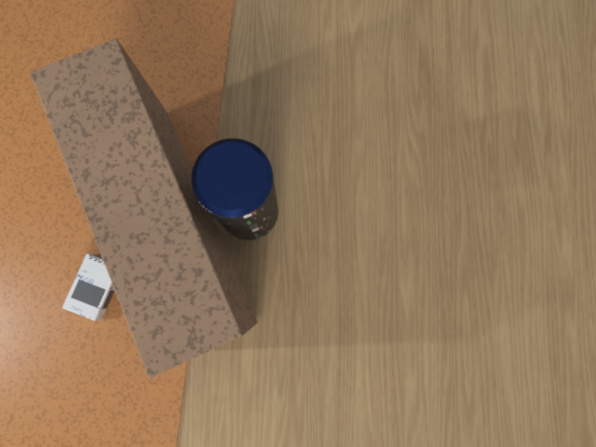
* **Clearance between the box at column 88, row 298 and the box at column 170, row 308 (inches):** 1.1 inches
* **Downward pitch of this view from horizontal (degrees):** 81 degrees
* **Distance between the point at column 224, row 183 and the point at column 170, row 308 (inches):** 3.3 inches
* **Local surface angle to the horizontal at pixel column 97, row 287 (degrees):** 0 degrees
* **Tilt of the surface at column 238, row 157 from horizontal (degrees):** 0 degrees
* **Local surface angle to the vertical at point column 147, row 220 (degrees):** 90 degrees
